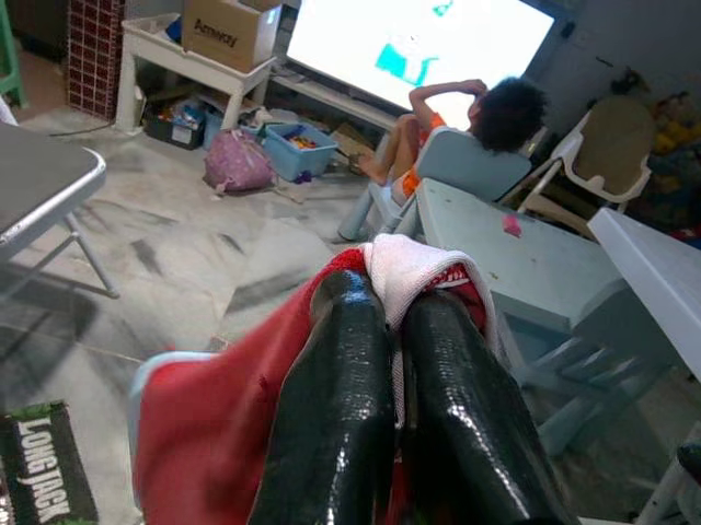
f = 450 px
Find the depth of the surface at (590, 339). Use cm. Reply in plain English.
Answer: The distance between the lens and the surface at (590, 339) is 106.2 cm.
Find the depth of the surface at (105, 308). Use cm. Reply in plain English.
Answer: The distance between the lens and the surface at (105, 308) is 111.9 cm.
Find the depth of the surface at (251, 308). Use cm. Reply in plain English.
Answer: The distance between the lens and the surface at (251, 308) is 131.3 cm.
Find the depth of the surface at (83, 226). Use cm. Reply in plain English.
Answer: The distance between the lens and the surface at (83, 226) is 130.0 cm.
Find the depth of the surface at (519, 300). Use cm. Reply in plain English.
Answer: The distance between the lens and the surface at (519, 300) is 101.5 cm.
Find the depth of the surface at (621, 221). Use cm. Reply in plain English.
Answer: The distance between the lens and the surface at (621, 221) is 84.2 cm.
